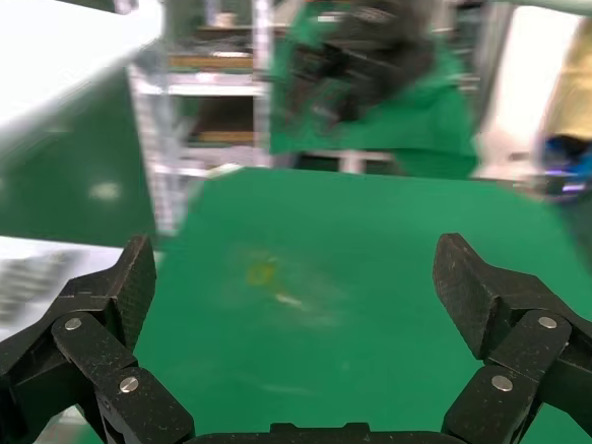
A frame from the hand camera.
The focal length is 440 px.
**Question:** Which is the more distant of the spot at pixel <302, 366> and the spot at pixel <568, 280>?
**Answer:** The spot at pixel <568, 280>.

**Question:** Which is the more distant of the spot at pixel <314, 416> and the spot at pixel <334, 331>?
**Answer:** The spot at pixel <334, 331>.

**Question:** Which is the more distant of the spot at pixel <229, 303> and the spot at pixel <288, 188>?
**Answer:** The spot at pixel <288, 188>.

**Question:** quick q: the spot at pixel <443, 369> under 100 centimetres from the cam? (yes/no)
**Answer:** Yes.

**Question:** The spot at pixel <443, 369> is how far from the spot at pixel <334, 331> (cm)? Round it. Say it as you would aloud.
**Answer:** Eleven centimetres.

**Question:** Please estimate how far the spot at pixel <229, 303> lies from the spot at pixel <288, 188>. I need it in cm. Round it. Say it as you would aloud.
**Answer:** Twenty-four centimetres.

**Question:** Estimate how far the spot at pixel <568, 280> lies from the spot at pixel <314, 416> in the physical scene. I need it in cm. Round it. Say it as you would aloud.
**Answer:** Thirty-five centimetres.

